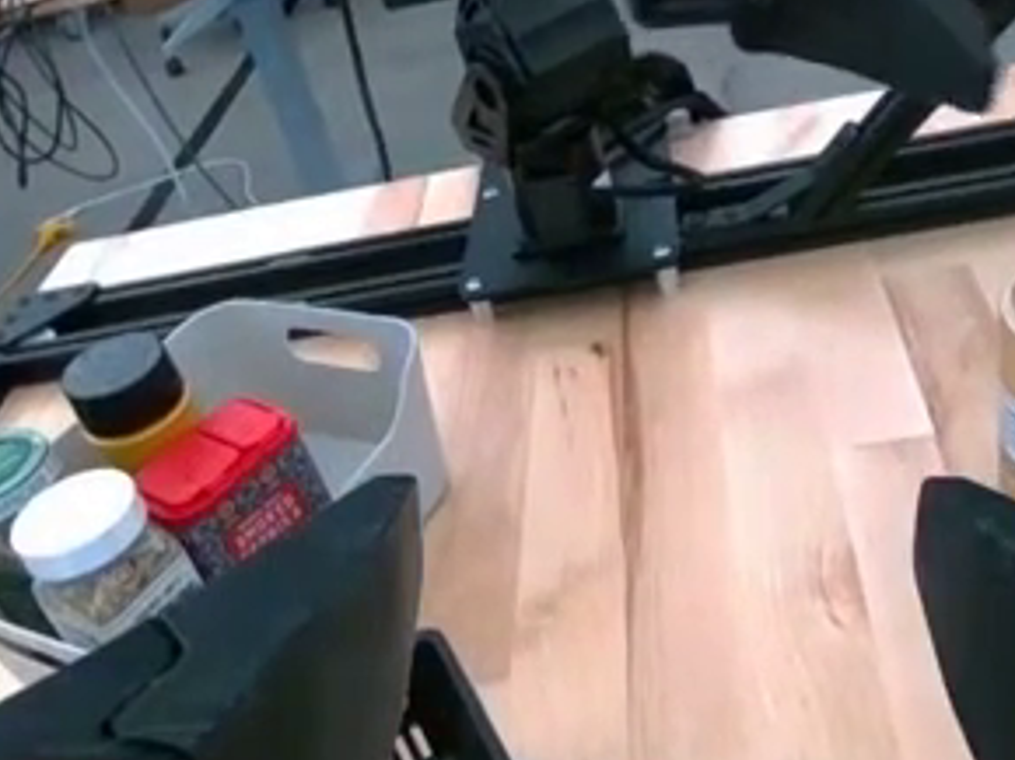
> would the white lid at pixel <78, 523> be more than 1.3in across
yes
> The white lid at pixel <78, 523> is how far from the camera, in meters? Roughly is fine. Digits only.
0.39
